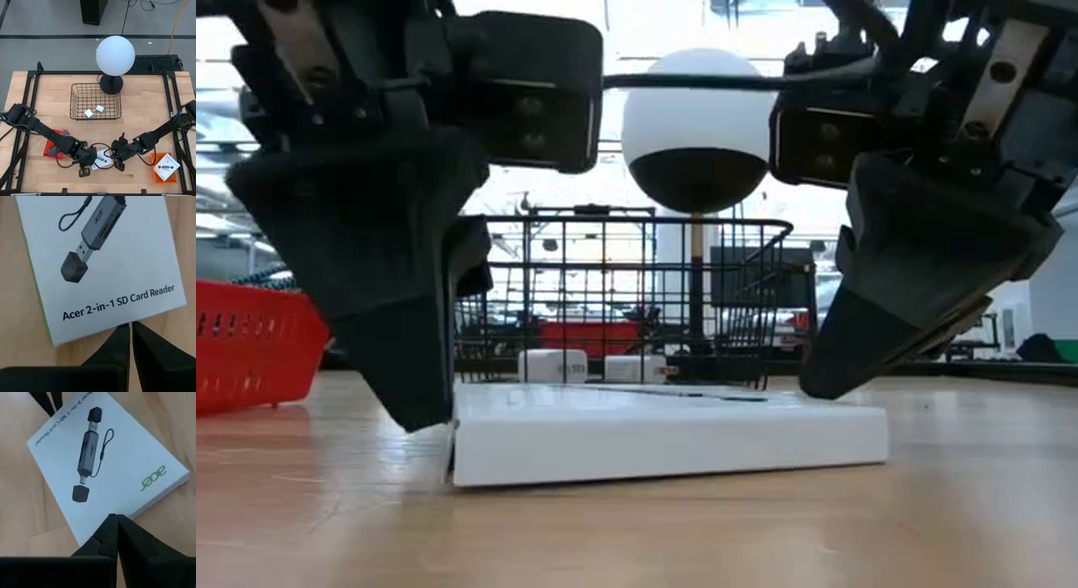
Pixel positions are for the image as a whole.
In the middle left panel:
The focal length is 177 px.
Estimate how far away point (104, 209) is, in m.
0.10
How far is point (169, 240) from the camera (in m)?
0.10
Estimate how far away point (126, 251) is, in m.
0.10
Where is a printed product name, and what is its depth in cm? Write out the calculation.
Pixel: (123, 300)
Opposite edges: (63, 316), (173, 287)
Size in pixels = sqrt((173 - 63)^2 + (316 - 287)^2) = 114 px
Actual size: about 6.7 cm
Distance = focal length * actual size / size in pixels = 177 * 6.7 / 114 = 10.4 cm
